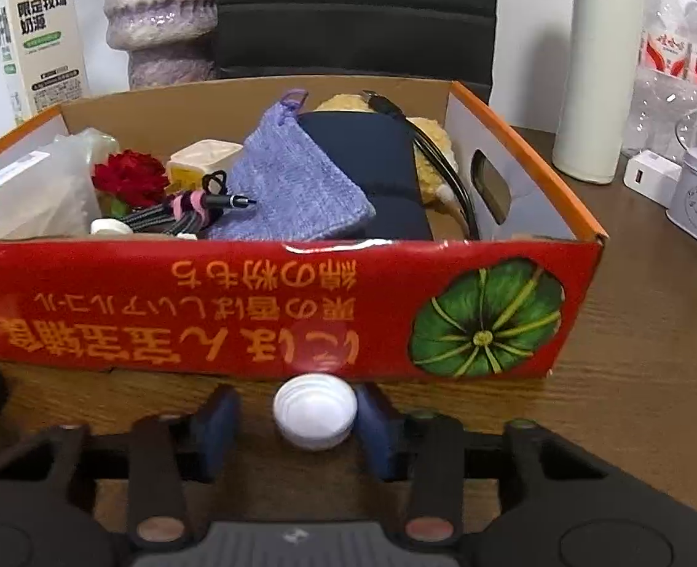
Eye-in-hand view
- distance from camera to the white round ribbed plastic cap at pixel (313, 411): 155 millimetres
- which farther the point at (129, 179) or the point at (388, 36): the point at (388, 36)
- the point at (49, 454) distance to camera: 71 millimetres
